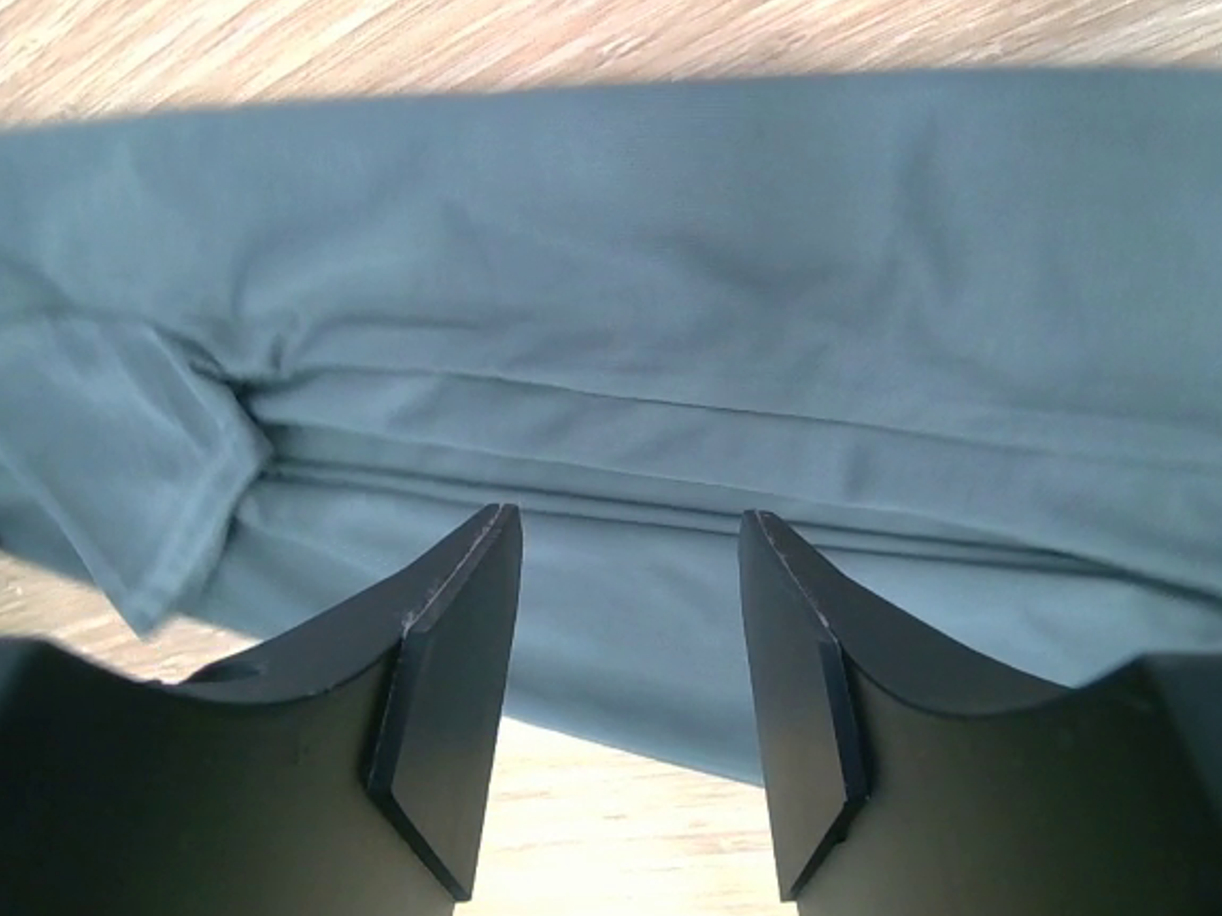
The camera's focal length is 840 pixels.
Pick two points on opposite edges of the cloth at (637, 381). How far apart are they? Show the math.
Real span: about 23.3 cm
Endpoints: (637, 88), (637, 751)
Span in the image = 751 - 88 = 663 px
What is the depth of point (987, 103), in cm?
22.0
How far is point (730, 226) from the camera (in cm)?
25.2
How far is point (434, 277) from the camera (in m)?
0.296
